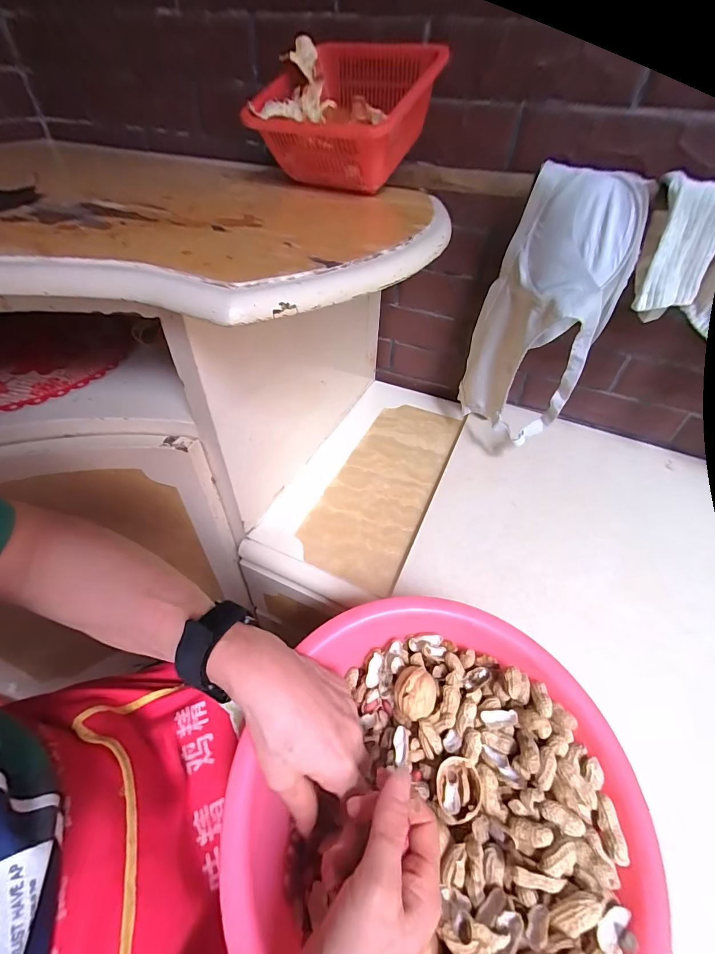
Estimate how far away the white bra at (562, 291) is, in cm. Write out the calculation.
Endpoints: (605, 170), (495, 431)
Physical size ≈ 37.5 cm
Size in pixels = sqrt((605 - 495)^2 + (431 - 170)^2) = 283 px
Focal length ≈ 390 px
Distance = focal length * physical size / size in pixels = 390 * 37.5 / 283 = 51.7 cm
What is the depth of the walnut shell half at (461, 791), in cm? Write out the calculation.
Endpoints: (455, 755), (460, 824)
Physical size ≈ 5.0 cm
Size in pixels = sqrt((460 - 455)^2 + (824 - 755)^2) = 69 px
Distance = focal length * physical size / size in pixels = 390 * 5.0 / 69 = 28.3 cm
